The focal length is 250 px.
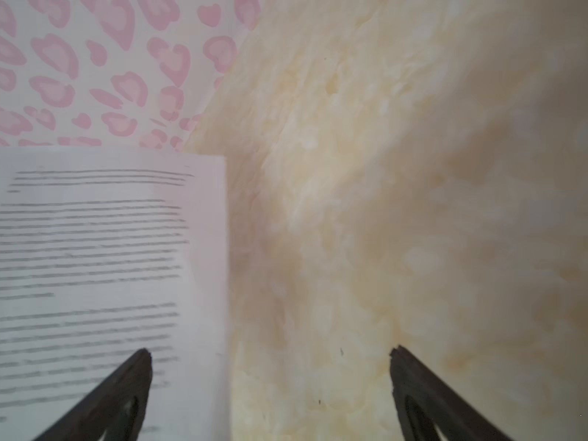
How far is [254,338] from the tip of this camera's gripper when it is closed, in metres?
0.167

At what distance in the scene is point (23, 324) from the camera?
0.432 ft

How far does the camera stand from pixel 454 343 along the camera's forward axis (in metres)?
0.139

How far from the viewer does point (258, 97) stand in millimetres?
333

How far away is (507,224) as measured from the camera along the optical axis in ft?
0.439

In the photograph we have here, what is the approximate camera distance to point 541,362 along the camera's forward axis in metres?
0.117

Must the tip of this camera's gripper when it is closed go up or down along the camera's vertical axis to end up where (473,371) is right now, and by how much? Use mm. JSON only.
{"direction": "down", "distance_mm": 19}

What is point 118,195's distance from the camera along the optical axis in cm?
18.3

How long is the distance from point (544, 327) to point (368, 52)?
0.676 ft

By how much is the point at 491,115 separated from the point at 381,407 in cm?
17.0

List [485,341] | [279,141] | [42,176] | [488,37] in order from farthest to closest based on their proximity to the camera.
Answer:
[279,141] > [42,176] > [488,37] > [485,341]

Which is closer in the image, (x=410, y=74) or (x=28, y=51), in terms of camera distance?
(x=410, y=74)

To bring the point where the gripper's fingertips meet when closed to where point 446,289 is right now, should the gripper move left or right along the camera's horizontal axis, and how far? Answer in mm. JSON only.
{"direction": "right", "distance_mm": 94}

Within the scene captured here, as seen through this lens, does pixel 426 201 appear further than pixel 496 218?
Yes

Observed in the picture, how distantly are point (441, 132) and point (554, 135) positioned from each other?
4.8cm

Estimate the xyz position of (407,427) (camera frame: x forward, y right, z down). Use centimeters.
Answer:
(8.6, 3.7, 6.5)

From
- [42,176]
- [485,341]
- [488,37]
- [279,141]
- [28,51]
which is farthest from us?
[28,51]

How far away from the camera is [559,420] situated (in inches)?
4.37

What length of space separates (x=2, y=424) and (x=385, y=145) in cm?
27.2

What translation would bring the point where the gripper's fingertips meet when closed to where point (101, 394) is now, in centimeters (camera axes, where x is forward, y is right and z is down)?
(-2.9, -4.4, -0.4)

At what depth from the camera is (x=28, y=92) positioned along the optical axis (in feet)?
1.304

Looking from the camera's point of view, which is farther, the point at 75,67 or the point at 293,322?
the point at 75,67

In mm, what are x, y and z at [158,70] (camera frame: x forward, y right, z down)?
(432, -250, -259)

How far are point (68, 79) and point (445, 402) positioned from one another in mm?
620

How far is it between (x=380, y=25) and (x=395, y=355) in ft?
0.758

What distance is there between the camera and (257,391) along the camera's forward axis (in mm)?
231

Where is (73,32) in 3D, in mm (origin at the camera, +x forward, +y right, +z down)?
(356, -349, -280)
